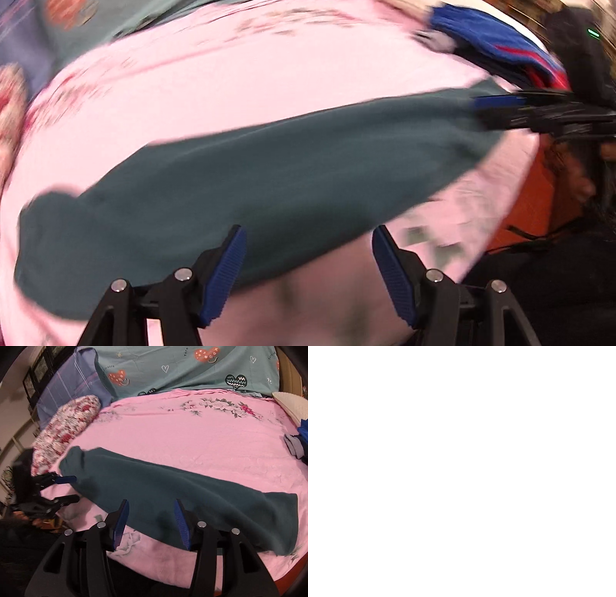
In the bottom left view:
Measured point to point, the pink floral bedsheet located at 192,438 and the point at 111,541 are 28.5cm apart.
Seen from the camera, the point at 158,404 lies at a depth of 52.1cm.
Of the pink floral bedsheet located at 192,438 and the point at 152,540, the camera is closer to the point at 152,540.
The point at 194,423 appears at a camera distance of 33.0cm.
